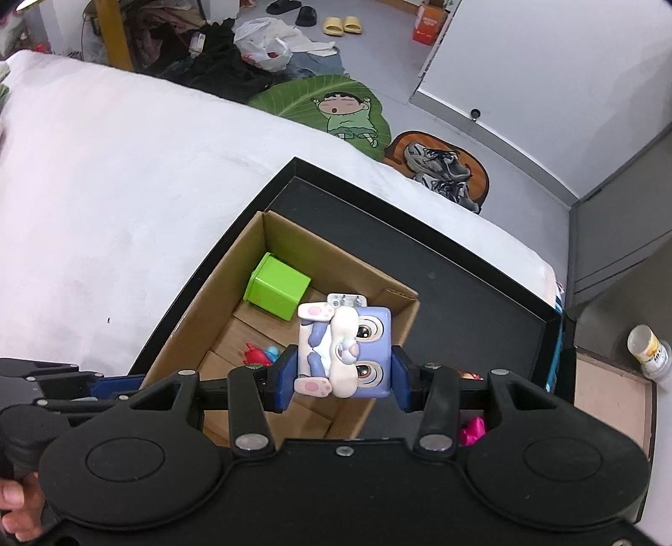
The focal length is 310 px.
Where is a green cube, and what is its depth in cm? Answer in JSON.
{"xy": [277, 288], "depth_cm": 27.6}
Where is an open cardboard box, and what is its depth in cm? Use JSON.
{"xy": [235, 269], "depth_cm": 25.9}
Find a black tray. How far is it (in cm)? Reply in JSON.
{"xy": [462, 303], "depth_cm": 36.6}
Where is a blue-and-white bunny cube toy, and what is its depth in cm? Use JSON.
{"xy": [345, 351], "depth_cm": 12.6}
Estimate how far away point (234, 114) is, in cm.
41.1
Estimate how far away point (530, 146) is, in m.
1.10
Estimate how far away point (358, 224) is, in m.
0.38
